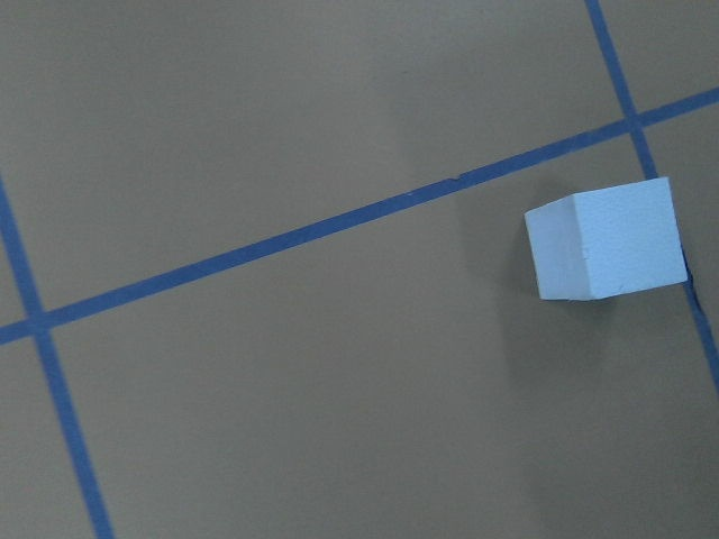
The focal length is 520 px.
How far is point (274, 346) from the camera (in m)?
0.325
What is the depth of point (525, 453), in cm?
34.2
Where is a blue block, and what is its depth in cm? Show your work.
Pixel: (604, 241)
Opposite edges: (595, 191), (615, 294)
Size in pixels = √((615 - 595)² + (294 - 191)²) = 105 px
Real size ≈ 5.8 cm
Depth = focal length · real size / size in pixels = 520 · 5.8 / 105 = 28.7 cm
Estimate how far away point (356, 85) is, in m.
0.338
